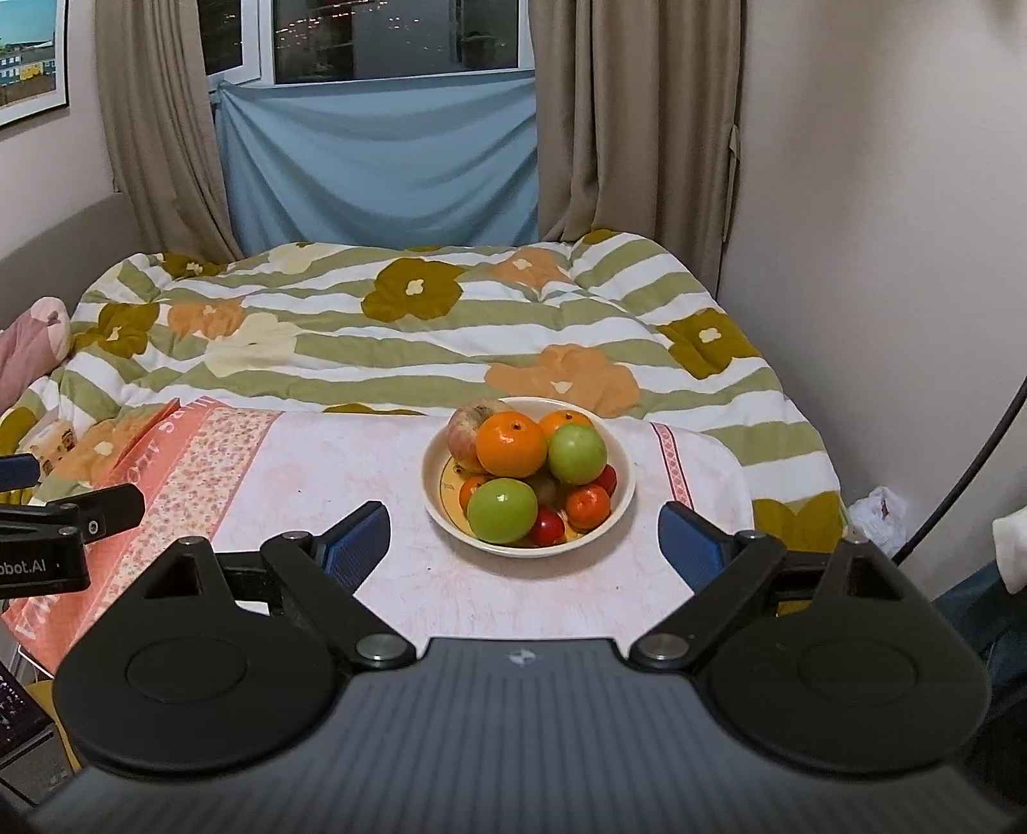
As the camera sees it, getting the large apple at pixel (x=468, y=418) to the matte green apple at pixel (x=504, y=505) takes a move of 35 mm to the right, 64 mm down and 70 mm back.
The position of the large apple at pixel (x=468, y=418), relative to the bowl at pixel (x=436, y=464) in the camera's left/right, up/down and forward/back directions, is 34 mm to the right, 46 mm up and 22 mm back.
